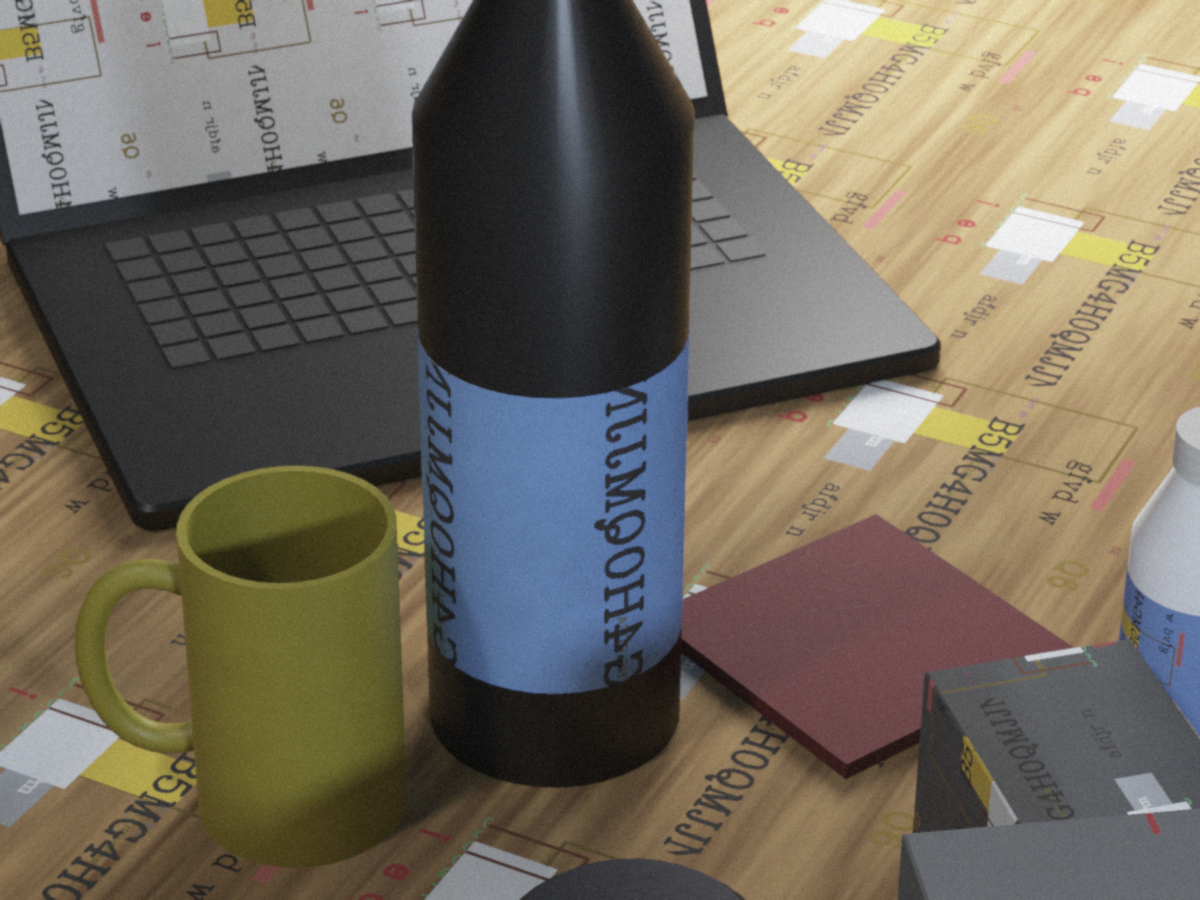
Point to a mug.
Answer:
(277, 663)

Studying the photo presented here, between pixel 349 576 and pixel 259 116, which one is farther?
pixel 259 116

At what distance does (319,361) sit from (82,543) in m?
0.14

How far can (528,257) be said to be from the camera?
0.95 meters

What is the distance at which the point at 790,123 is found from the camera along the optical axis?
4.864ft

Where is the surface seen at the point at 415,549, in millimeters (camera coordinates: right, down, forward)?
(-70, 38, 1180)

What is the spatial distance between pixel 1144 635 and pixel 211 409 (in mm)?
405

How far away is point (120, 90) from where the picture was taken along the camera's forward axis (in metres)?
1.37

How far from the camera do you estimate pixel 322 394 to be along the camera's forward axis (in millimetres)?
1251

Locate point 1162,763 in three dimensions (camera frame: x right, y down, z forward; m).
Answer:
(0.172, 0.096, 0.955)

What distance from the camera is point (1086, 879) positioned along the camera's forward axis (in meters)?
0.76

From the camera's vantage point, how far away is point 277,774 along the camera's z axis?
100.4cm

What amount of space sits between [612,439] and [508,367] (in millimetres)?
43

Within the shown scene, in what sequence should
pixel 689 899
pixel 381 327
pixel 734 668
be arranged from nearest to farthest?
pixel 689 899 < pixel 734 668 < pixel 381 327

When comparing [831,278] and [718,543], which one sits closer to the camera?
[718,543]

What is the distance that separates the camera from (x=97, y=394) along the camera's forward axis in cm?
125.0

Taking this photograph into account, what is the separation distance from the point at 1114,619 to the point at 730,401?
19.5 cm

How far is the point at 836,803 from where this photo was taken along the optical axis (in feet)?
3.46
